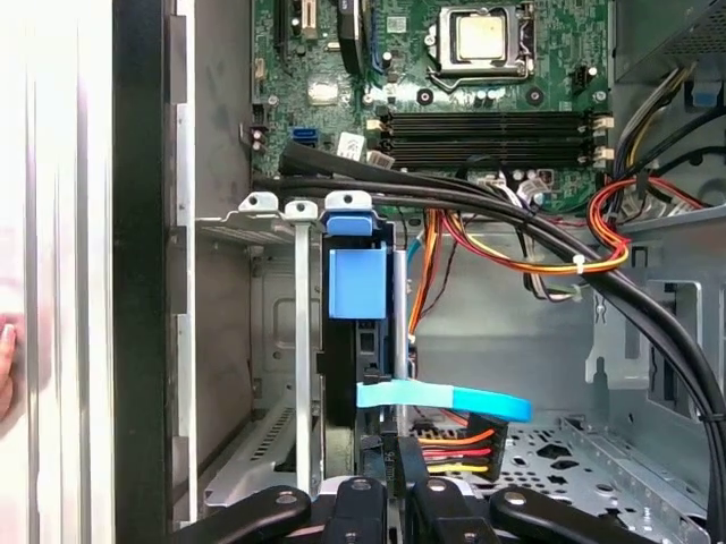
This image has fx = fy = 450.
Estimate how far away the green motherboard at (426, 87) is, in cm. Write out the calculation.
Real span ≈ 24.2 cm
Edge pixels: (254, 87), (607, 87)
Span in pixels = 607 - 254 = 353 px
Depth = focal length × real span / span in pixels = 450 × 24.2 / 353 = 30.8 cm
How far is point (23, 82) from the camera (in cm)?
33.5
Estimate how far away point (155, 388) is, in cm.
15.5
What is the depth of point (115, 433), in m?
0.155
